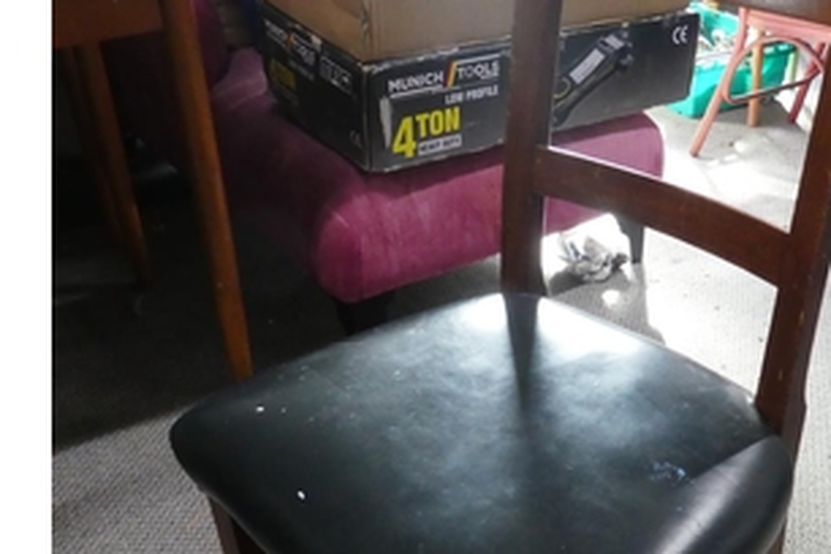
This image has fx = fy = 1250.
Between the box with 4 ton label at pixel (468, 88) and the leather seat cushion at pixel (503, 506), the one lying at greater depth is the box with 4 ton label.
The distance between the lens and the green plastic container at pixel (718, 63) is 2.9 meters.
